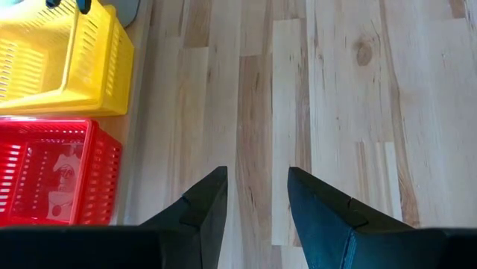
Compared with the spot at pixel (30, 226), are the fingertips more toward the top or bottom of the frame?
top

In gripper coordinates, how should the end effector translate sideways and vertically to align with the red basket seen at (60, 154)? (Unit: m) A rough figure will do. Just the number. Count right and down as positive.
[-0.25, 0.08]

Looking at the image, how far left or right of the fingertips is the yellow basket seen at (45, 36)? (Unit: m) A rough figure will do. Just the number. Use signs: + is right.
-0.28

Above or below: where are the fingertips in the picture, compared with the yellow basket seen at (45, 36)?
below

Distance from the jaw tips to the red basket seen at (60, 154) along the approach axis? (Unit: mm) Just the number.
196

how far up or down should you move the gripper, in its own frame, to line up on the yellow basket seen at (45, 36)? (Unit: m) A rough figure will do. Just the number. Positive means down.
-0.07

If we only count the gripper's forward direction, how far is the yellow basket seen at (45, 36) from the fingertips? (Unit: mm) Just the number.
253

